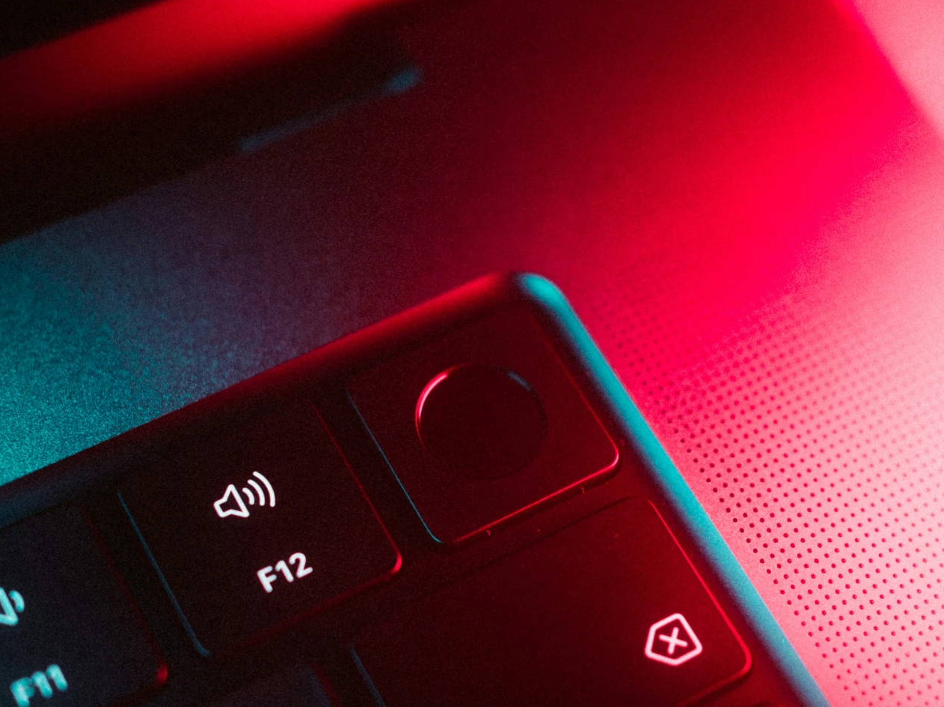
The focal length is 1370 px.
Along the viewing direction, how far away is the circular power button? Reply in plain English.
As far as I can tell, the circular power button is 4.2 inches from the camera.

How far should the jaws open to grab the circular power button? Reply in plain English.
The circular power button is roughly 0.4 inches across.

